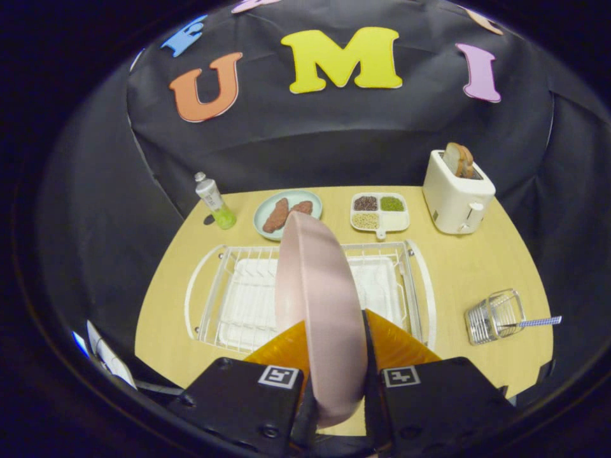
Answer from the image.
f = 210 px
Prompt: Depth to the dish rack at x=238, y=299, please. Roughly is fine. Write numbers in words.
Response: Forty-three centimetres

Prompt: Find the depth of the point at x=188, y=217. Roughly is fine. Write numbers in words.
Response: Seventy-seven centimetres

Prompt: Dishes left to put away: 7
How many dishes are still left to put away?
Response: 7 dishes

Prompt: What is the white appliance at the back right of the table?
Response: It is a toaster.

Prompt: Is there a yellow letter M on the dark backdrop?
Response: Yes, there is.

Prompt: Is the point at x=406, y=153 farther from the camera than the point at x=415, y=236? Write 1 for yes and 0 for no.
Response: 1

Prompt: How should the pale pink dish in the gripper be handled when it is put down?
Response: Keep a firm but gentle grip on it and lower it slowly before letting go.

